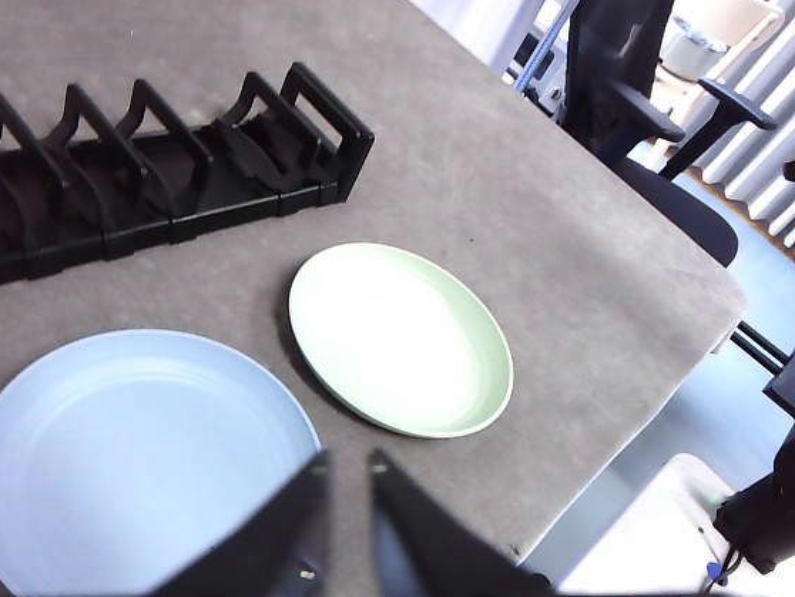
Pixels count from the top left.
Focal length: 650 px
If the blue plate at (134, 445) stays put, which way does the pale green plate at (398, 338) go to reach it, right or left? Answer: left
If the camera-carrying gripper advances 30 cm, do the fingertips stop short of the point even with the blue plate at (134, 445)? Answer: No.
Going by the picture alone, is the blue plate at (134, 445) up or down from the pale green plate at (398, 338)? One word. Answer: down
